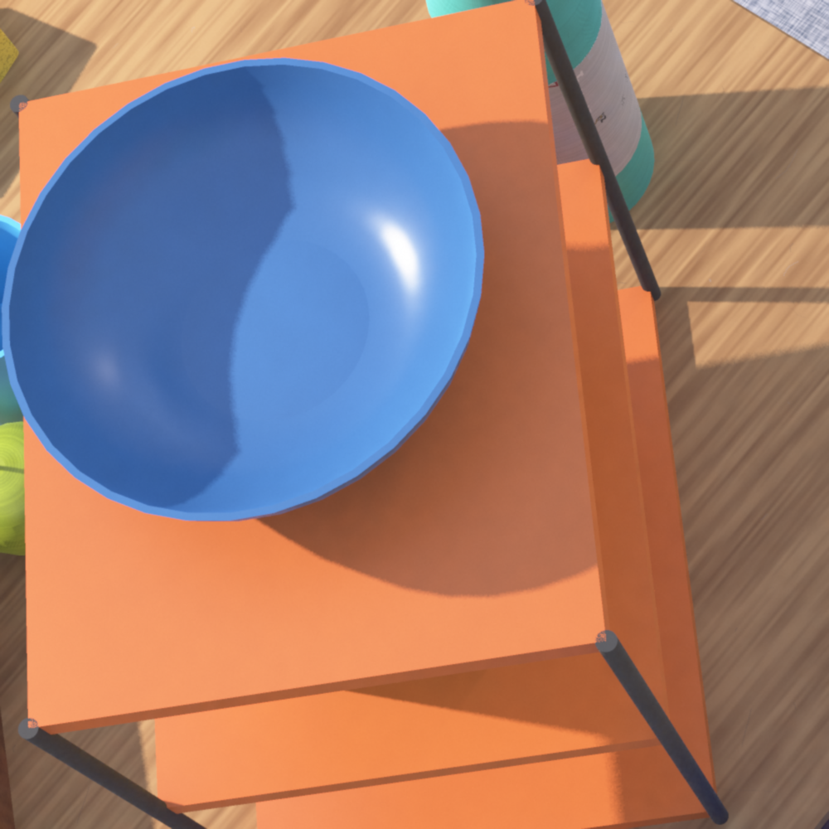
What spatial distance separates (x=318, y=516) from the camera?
916 mm

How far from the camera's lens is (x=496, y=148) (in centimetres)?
95.5

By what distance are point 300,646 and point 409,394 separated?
4.01 inches

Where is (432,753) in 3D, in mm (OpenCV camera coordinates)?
(7, 142, 1020)

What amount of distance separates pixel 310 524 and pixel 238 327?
88 mm

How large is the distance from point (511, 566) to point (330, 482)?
7.7cm

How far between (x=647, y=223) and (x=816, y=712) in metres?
0.27

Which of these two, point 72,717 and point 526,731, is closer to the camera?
point 72,717

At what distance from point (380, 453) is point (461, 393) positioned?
6.7 centimetres

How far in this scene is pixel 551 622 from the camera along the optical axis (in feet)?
2.88

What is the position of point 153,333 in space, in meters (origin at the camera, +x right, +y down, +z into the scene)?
(-0.103, -0.032, 0.958)

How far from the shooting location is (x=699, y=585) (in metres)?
1.18

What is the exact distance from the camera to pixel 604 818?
1.14 meters

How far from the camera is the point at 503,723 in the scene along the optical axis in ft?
3.33

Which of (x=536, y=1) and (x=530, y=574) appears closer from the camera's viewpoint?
(x=530, y=574)

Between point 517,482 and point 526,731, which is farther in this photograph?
point 526,731

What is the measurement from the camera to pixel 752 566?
1174 mm

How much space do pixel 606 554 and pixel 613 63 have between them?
0.860 feet

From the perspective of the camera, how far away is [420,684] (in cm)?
103.2

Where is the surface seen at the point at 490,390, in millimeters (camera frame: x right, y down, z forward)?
(29, -9, 917)

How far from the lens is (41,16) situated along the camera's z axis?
1403mm
